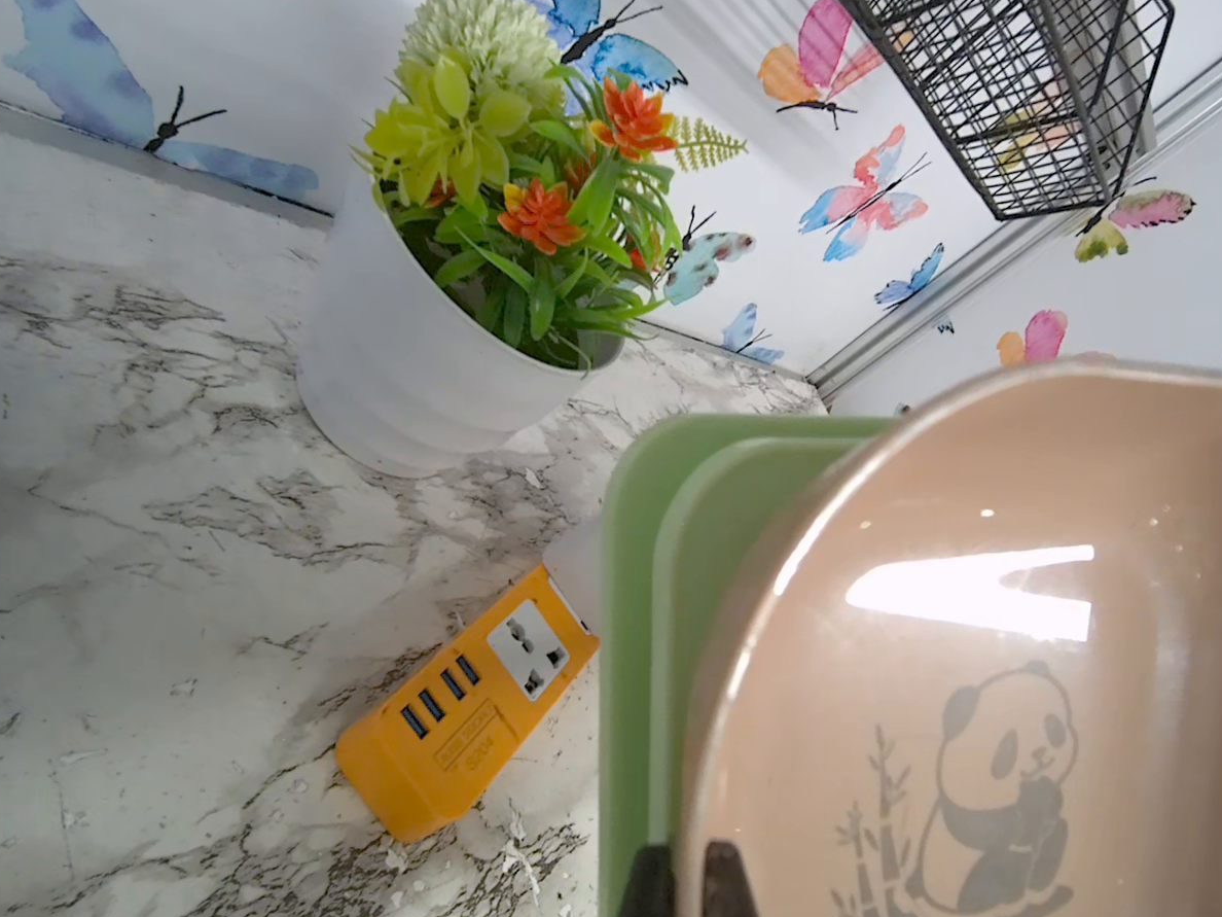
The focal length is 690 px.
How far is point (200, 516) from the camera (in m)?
0.270
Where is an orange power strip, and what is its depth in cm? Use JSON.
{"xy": [423, 756], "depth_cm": 25.5}
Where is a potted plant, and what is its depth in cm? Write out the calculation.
Location: (491, 276)
Opposite edges: (408, 474), (573, 69)
Span in the image = √((573 − 408)² + (474 − 69)²) = 437 px
Actual span ≈ 18.1 cm
Depth = focal length × actual span / span in the image = 690 × 18.1 / 437 = 28.6 cm
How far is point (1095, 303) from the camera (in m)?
0.734
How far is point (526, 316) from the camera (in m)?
0.266
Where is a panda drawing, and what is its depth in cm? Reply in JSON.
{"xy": [999, 834], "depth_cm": 14.2}
